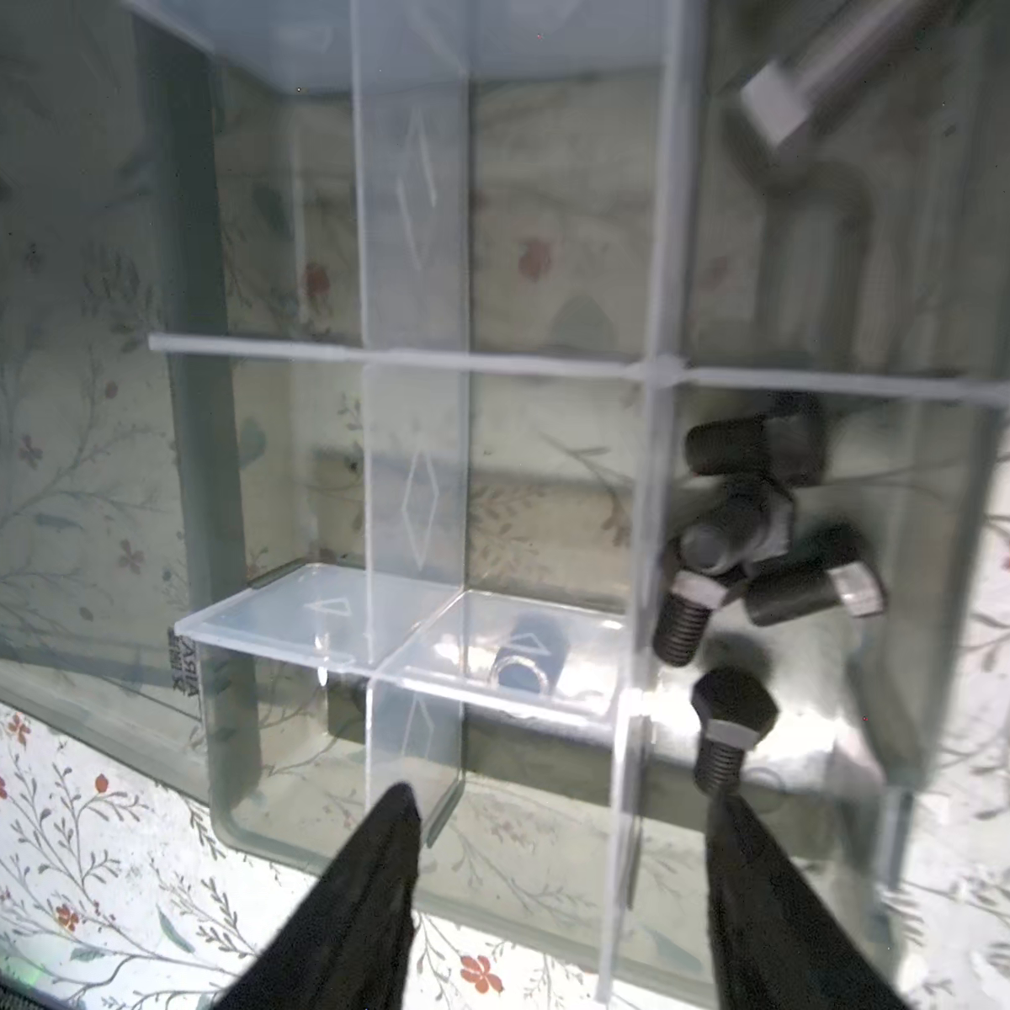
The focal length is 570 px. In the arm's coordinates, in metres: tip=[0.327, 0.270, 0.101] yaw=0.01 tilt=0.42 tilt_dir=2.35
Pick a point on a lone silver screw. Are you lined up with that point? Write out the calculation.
Lone silver screw: pixel (806, 79)
Where the gripper would land: (601, 709)
Gap right in the image ≈ 0.037 m
Gap up in the image ≈ 0.129 m
Image right, in the arm's axes = (cos(yaw), sin(yaw)) = (cos(0.01), sin(0.01)) = (1.000, 0.010)
Image up, in the arm's axes = (-sin(yaw), cos(yaw)) = (-0.010, 1.000)
Move = gap right · image right + gap up · image up = 0.037 · (1.000, 0.010) + 0.129 · (-0.010, 1.000) = (0.036, 0.129) m
Goal = tip + move = (0.327, 0.270) + (0.036, 0.129) = (0.363, 0.399) m
Distance to move = √(0.036² + 0.129²) = 0.134 m
Lined up (within 0.02 m)? 0.134 ≥ 0.02, so no
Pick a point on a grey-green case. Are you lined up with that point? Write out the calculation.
Grey-green case: pixel (45, 438)
Where the gripper would land: (601, 709)
Gap right in the image ≈ -0.253 m
Gap up in the image ≈ 0.047 m
Image right, in the arm's axes = (cos(yaw), sin(yaw)) = (cos(0.01), sin(0.01)) = (1.000, 0.010)
Image up, in the arm's axes = (-sin(yaw), cos(yaw)) = (-0.010, 1.000)
Move = gap right · image right + gap up · image up = -0.253 · (1.000, 0.010) + 0.047 · (-0.010, 1.000) = (-0.253, 0.044) m
Goal = tip + move = (0.327, 0.270) + (-0.253, 0.044) = (0.074, 0.314) m
Distance to move = √((-0.253)² + 0.044²) = 0.257 m
Lined up (within 0.02 m)? 0.257 ≥ 0.02, so no
